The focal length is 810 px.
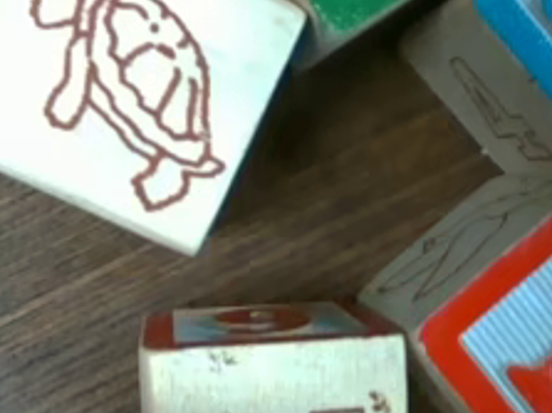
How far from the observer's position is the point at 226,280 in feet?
0.386

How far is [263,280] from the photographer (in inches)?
4.66

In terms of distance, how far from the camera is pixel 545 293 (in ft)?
0.300

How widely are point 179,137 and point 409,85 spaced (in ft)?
0.151

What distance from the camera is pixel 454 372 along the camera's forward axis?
9.0 centimetres

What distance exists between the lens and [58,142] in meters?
0.085

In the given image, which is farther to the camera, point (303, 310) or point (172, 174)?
point (303, 310)

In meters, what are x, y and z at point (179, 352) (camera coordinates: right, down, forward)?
(-0.010, 0.016, 0.087)

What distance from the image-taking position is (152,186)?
86 mm

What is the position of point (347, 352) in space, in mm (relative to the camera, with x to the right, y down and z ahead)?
(8, 16, 88)

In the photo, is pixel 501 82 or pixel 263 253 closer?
pixel 501 82

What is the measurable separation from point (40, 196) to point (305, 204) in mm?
38

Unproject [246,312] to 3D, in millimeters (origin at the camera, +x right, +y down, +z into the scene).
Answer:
(-4, 14, 109)

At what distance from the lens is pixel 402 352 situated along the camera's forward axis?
0.292ft

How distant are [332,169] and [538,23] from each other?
0.039 m

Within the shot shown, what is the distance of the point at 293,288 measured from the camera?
0.390 ft

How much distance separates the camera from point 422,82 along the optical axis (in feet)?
0.393

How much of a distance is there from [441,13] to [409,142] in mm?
27

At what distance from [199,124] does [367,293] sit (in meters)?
0.043
